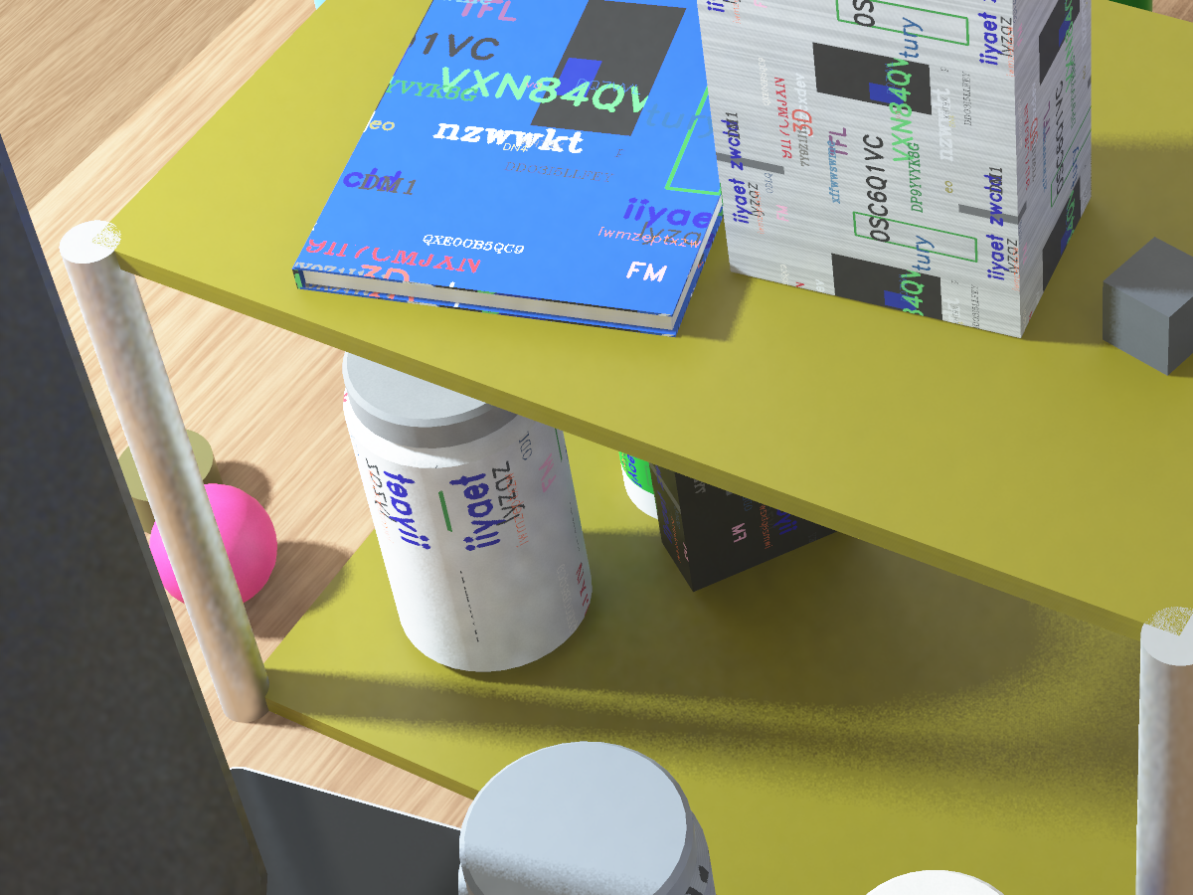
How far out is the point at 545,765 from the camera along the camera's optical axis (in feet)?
2.985

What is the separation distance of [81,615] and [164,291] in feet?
1.884

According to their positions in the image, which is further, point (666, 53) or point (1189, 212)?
point (666, 53)

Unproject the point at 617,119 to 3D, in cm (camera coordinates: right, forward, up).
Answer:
(0.7, 94.7, 10.7)

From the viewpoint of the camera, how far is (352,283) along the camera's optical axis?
91.9cm

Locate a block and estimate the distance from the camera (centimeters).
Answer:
(1151, 306), 83.9 centimeters

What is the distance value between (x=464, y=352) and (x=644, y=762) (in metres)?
0.140

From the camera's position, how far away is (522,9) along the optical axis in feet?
3.259

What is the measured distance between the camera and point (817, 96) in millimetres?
834

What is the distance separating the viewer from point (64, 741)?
2.335 feet

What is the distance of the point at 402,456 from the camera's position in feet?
3.372

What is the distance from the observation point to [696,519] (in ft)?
3.617

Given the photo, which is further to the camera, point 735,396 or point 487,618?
point 487,618

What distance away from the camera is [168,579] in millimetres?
1141

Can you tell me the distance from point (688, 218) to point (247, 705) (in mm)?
315

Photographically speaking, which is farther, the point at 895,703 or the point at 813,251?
the point at 895,703

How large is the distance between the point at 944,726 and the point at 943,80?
0.336 metres

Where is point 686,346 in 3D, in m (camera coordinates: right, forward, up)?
(0.028, 0.886, 0.031)
